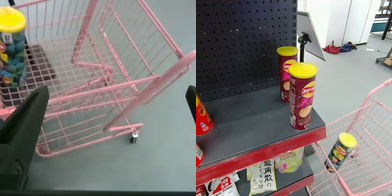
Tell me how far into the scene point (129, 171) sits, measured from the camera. around 1027 mm
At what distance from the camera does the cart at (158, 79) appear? around 480 mm
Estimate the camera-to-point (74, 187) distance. around 963 mm
